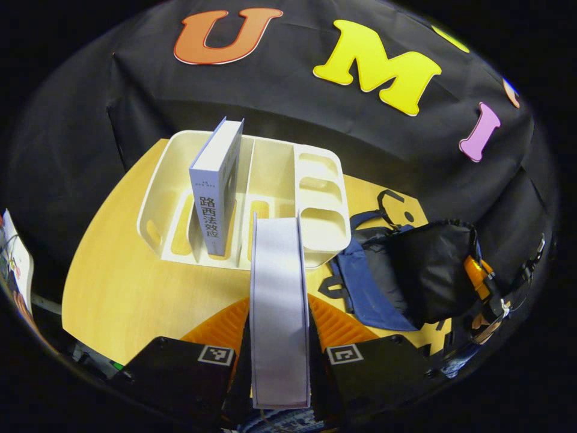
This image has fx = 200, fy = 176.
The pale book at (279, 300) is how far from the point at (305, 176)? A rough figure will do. 285 mm
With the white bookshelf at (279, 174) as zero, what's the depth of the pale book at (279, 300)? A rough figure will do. -326 mm
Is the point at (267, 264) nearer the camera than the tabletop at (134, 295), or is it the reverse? the point at (267, 264)
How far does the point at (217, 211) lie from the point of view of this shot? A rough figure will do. 242 mm
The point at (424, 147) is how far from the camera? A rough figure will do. 495 mm
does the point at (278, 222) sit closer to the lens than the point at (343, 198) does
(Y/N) Y
